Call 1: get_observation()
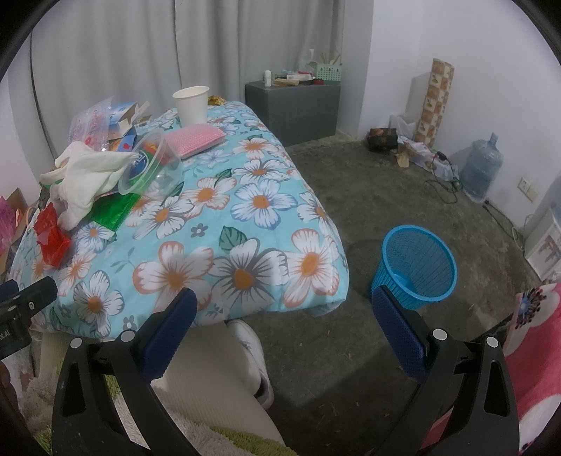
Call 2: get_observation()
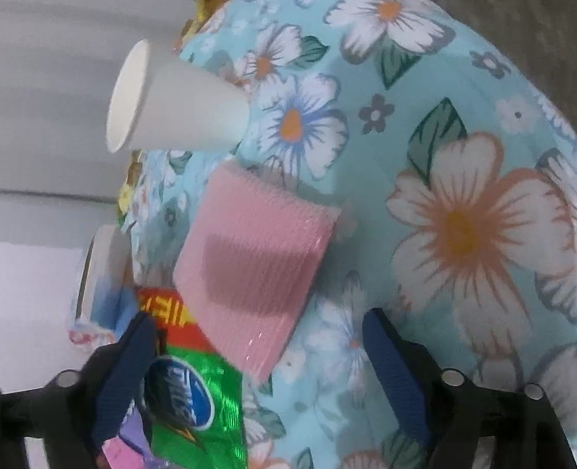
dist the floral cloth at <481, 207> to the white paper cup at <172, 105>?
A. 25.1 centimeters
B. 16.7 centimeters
B.
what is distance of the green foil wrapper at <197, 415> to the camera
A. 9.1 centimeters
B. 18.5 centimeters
B.
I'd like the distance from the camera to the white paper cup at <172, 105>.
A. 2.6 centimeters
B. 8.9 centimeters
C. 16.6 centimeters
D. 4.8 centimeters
C.
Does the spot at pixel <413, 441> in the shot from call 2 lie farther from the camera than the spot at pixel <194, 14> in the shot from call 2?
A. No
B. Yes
A.
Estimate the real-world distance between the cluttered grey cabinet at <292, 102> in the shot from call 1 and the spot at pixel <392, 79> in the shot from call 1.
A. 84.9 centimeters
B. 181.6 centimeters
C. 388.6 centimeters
A.
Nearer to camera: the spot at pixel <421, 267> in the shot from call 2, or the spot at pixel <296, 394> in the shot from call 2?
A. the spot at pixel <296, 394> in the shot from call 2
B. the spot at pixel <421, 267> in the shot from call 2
B.
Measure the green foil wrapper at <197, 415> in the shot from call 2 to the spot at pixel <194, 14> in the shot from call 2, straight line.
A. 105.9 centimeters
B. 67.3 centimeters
A.
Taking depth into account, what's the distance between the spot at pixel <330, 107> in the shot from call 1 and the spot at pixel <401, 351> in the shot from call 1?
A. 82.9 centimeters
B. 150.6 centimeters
B.
